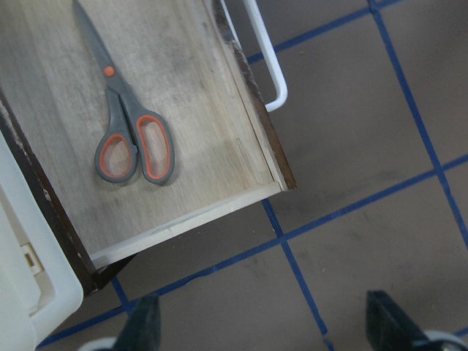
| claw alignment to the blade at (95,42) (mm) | 153 to the left and 172 up |
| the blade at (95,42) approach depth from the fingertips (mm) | 194 |
